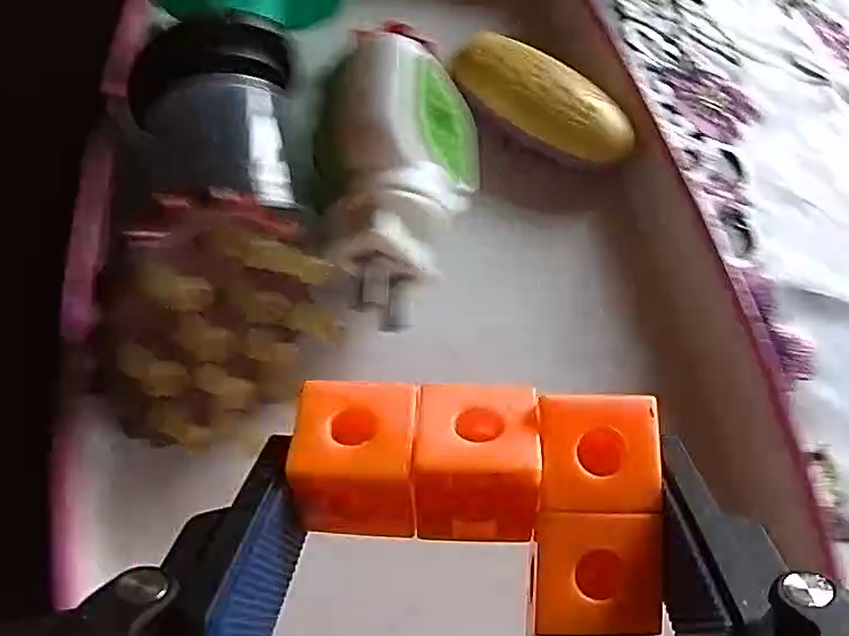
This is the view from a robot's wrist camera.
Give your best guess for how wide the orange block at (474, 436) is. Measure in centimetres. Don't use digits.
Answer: Two centimetres
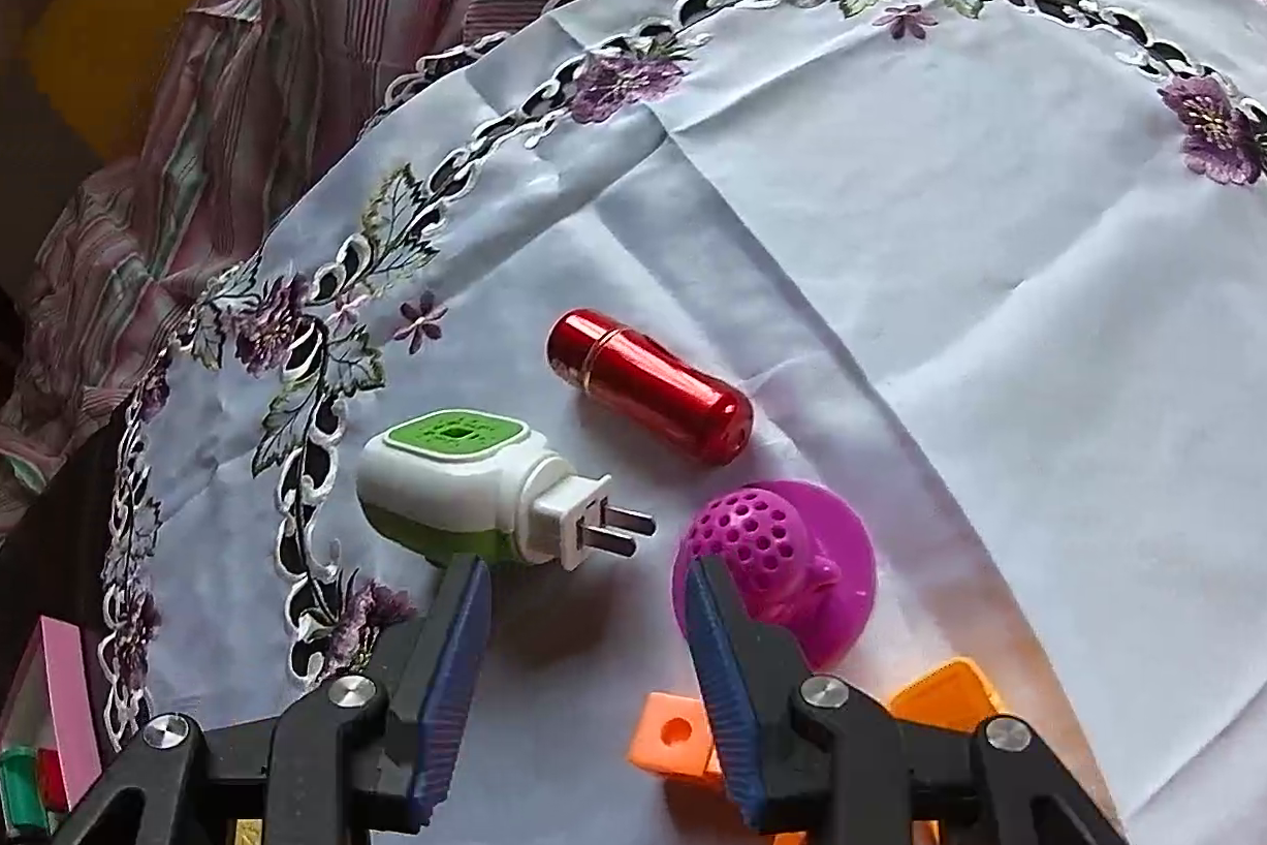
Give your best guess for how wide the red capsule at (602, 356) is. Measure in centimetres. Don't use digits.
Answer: Two centimetres
